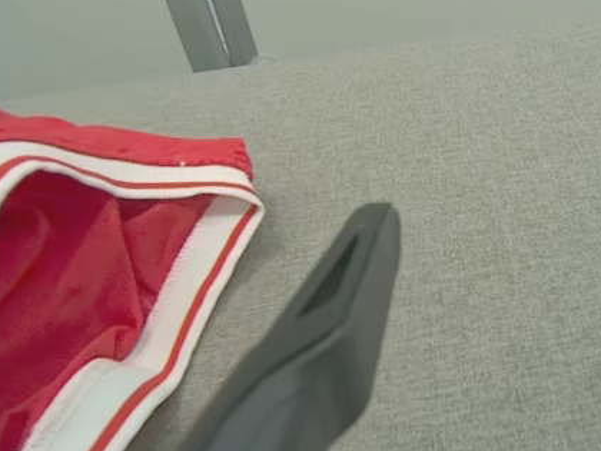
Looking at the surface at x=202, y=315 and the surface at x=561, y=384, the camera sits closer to the surface at x=561, y=384.
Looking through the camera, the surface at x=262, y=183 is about 34.4 centimetres away.
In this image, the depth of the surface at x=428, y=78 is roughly 40.7 centimetres.
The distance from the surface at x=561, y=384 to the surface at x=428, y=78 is 23.5 centimetres.
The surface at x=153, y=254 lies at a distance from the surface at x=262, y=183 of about 6.8 centimetres.
